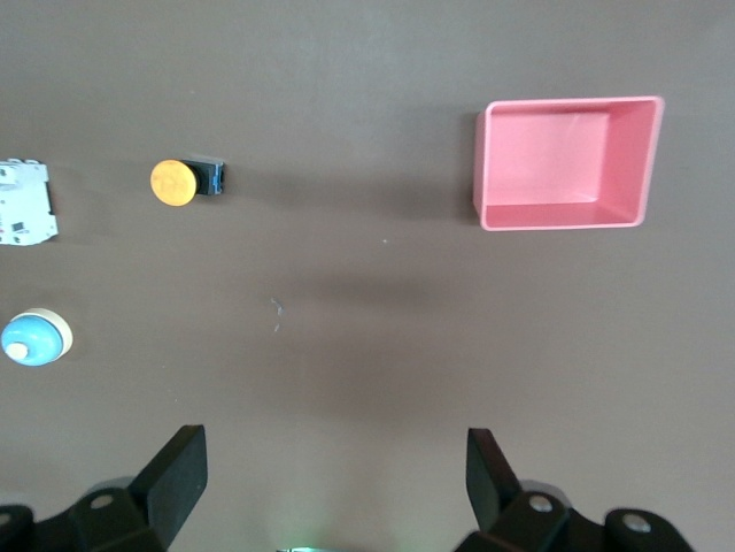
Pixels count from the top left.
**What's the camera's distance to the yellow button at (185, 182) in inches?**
About 14.9 in.

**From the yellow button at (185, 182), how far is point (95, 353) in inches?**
About 11.1 in.

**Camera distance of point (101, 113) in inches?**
About 17.1 in.

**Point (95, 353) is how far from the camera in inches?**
About 20.6 in.

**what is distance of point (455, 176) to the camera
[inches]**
About 17.9 in.

